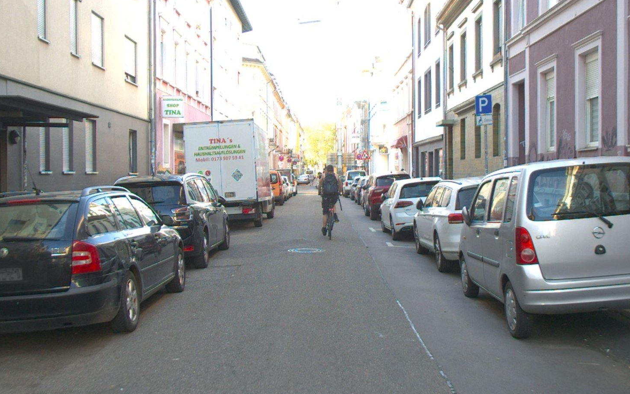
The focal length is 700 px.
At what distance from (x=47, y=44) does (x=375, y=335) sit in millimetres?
12224

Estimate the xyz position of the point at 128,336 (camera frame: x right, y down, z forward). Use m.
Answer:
(-1.84, 1.30, 6.91)

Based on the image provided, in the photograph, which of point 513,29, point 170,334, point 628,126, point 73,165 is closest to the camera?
point 170,334

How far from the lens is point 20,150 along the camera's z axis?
14.4 meters

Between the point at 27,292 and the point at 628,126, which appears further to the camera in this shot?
the point at 628,126

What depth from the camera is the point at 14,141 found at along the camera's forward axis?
1409cm

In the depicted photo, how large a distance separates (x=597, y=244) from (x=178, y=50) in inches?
1045

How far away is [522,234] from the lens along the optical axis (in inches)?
260

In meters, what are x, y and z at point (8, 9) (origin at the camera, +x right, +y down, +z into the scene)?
(-6.12, -3.57, 13.92)

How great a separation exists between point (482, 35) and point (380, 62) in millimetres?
50667

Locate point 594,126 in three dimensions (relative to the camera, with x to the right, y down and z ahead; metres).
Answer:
(6.08, -1.45, 14.99)

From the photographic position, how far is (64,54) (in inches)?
666

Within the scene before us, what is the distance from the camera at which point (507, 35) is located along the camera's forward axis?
20.9 meters

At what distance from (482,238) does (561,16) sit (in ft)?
32.5

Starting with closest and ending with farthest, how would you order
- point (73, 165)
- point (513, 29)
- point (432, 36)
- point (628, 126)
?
point (628, 126) → point (73, 165) → point (513, 29) → point (432, 36)

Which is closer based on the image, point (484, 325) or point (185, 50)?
point (484, 325)

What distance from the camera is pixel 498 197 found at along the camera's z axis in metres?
7.67

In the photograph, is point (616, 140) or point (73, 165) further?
point (73, 165)

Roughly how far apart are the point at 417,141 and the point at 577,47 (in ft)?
81.9

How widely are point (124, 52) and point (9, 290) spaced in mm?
16997

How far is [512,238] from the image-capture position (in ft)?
22.6

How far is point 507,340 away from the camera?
6658 mm

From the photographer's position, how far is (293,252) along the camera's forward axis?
13470 mm
